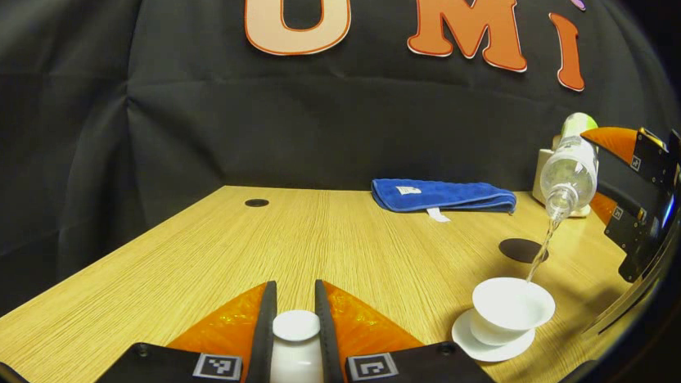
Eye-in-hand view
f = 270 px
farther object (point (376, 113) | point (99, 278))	point (376, 113)
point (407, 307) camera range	266 mm
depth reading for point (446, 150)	660 mm
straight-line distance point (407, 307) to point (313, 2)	742 mm
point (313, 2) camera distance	504 mm
